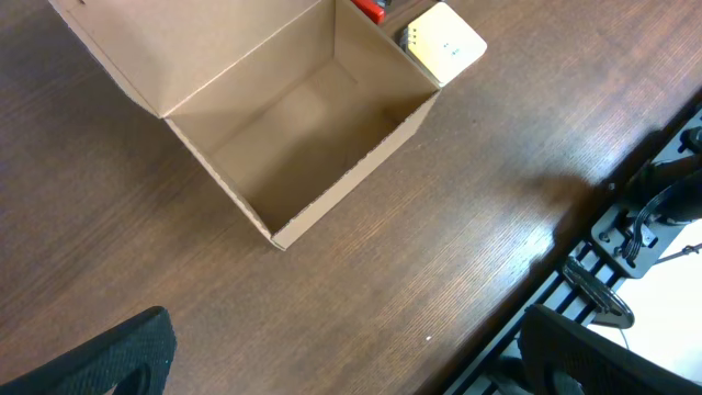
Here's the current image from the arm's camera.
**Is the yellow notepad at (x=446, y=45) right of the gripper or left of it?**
right

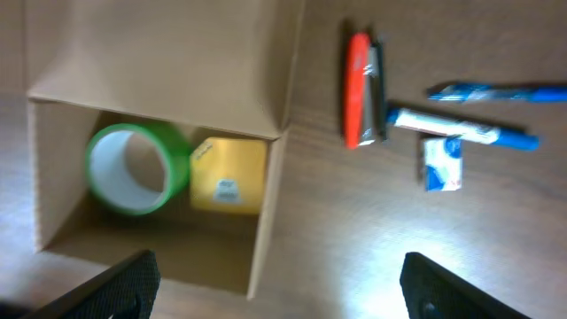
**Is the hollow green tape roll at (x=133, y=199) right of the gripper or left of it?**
left

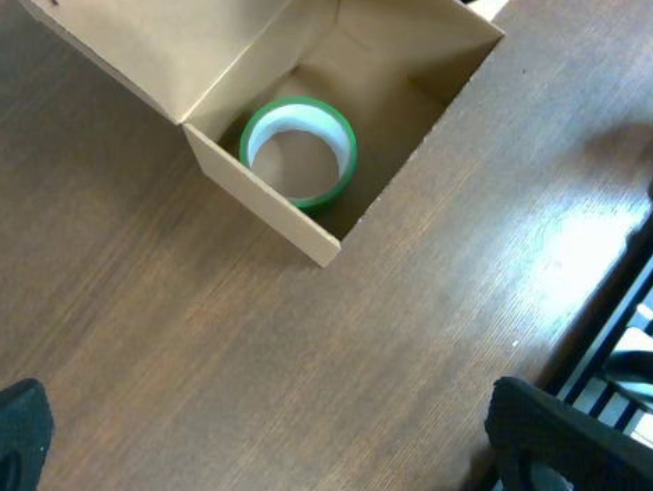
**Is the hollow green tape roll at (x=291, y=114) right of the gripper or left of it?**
right

